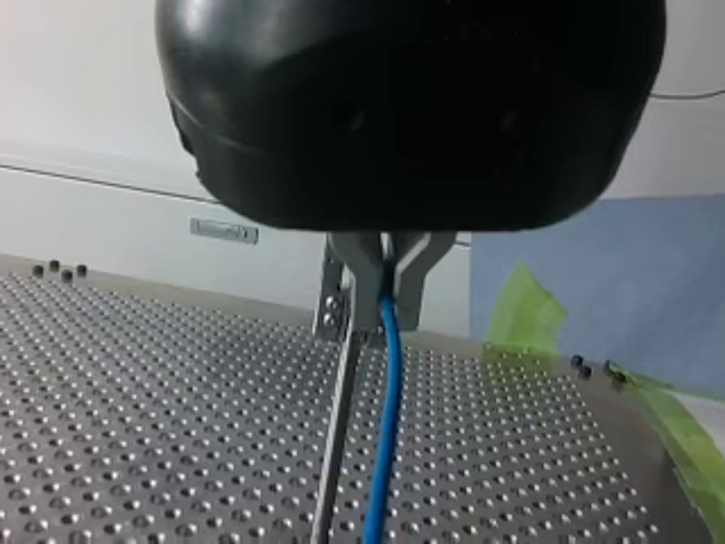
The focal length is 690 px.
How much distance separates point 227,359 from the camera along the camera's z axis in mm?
521

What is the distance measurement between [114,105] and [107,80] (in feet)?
0.16

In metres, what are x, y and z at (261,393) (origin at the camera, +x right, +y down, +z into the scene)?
(-0.069, 0.083, 0.467)

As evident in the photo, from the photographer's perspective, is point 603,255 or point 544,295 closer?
point 544,295

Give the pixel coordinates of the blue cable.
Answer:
(386, 418)

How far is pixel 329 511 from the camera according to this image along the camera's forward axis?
292mm

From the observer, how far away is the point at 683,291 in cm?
92.1

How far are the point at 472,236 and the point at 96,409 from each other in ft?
2.50

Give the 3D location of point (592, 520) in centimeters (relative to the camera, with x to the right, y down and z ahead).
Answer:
(12.4, 13.4, 37.5)

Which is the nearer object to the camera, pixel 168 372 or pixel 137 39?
pixel 168 372

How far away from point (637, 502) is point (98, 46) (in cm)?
128.0

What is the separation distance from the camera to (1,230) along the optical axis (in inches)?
46.45

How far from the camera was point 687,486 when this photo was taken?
0.44 meters

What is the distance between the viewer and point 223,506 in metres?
0.33

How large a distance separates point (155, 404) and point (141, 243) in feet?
2.58

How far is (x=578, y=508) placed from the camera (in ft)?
1.26

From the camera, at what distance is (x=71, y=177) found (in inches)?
45.50

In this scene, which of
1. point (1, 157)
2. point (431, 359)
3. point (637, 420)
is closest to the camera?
point (637, 420)

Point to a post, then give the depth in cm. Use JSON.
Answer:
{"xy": [331, 443], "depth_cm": 28.5}
